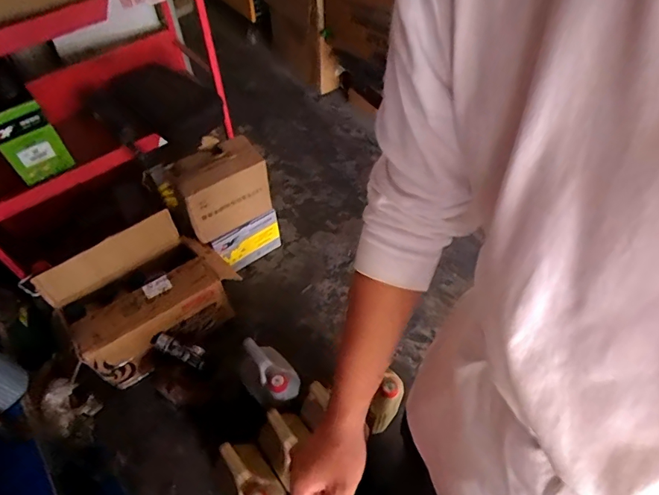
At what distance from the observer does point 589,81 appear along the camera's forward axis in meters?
0.197

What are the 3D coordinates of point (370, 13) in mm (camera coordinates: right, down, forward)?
(182, -1036, 2009)

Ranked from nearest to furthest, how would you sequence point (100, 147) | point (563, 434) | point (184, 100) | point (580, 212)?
point (580, 212) → point (563, 434) → point (100, 147) → point (184, 100)

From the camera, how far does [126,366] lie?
4.406 ft

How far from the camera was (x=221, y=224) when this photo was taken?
146.0 centimetres

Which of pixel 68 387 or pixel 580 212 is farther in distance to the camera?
pixel 68 387

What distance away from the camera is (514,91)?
241 mm

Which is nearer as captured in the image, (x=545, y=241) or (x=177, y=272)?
(x=545, y=241)

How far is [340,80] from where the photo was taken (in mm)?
2310

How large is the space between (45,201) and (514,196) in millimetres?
1424

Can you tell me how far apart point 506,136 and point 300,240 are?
151.9 cm

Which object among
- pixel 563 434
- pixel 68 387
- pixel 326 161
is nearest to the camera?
pixel 563 434

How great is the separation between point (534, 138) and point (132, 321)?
4.163 ft

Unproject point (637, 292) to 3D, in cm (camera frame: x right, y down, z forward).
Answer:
(14.8, 2.2, 21.9)

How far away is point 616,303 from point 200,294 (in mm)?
1230

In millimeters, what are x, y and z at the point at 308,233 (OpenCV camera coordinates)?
(-84, -54, 1765)

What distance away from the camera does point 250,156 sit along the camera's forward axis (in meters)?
1.423

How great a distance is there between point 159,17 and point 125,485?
4.698 ft

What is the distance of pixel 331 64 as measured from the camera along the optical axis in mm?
2158

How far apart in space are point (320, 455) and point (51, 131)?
45.85 inches

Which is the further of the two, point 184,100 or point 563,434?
point 184,100

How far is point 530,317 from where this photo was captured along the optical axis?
0.271 meters

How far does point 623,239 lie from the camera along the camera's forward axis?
21.1 centimetres
